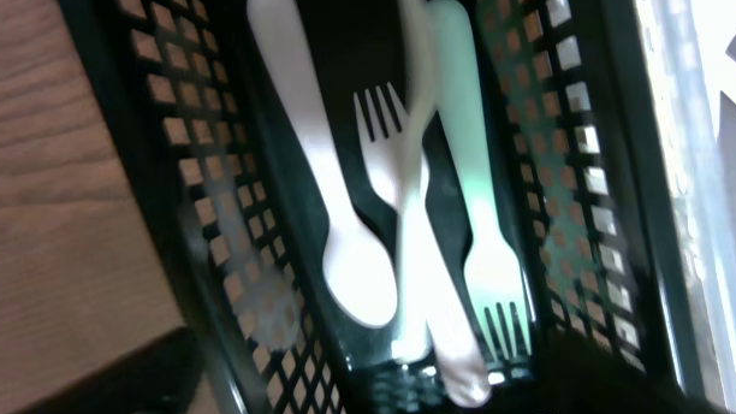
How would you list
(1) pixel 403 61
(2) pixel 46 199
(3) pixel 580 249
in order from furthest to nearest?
(2) pixel 46 199
(1) pixel 403 61
(3) pixel 580 249

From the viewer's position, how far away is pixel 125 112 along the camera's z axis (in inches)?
3.73

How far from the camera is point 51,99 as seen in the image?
181 mm

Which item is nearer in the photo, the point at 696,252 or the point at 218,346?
the point at 218,346

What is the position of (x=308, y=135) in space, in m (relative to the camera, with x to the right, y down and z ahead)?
(-0.026, -0.031, 0.173)

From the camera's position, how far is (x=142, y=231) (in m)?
0.190

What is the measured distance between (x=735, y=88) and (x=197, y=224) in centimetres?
22.5

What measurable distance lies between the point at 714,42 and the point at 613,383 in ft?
0.583

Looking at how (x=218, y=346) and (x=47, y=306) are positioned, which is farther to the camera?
(x=47, y=306)

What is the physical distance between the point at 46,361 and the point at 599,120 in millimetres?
272

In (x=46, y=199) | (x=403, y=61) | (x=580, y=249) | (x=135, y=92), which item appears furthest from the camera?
(x=46, y=199)

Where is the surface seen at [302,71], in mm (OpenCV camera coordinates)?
(-28, -58, 169)

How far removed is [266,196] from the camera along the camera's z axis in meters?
0.161

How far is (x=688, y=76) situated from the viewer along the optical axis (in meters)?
0.170

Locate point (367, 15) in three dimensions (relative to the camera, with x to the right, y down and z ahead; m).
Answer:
(0.000, -0.082, 0.167)

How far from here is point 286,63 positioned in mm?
168

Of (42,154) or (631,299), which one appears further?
(42,154)

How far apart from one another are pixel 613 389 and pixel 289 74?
0.511ft

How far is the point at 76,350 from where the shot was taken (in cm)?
20.1

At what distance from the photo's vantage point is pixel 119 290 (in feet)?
0.642

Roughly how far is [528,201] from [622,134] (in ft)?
0.221

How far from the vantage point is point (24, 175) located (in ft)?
0.615

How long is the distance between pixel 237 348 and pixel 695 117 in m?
0.211
